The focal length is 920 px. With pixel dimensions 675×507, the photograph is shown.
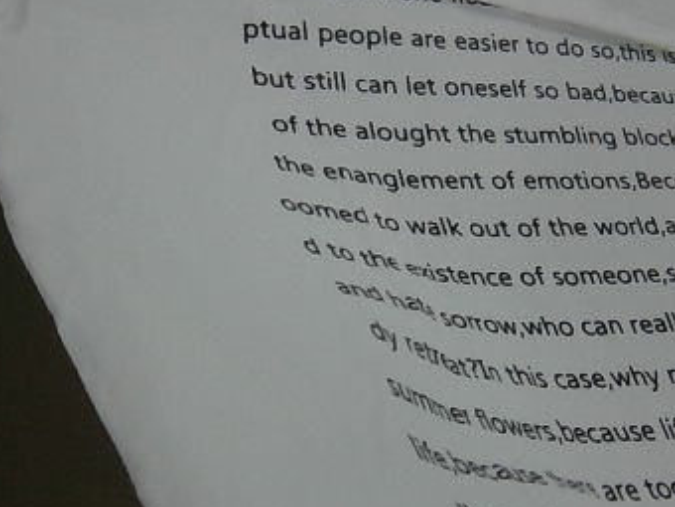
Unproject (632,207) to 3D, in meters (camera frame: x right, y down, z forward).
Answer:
(0.097, -0.015, 0.313)

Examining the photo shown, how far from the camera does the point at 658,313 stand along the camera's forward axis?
295mm

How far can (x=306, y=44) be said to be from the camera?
307mm

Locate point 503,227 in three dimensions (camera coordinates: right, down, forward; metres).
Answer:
(0.052, -0.008, 0.296)

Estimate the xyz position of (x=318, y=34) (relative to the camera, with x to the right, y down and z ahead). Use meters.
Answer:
(-0.006, -0.073, 0.310)

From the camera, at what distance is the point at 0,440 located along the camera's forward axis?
0.316m

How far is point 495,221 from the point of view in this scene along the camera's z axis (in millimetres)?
296

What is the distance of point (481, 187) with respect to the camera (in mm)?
301

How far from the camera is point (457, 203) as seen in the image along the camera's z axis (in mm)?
296

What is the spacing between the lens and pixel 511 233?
0.971 feet

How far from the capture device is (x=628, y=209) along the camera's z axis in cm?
31.2

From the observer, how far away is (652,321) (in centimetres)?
29.3
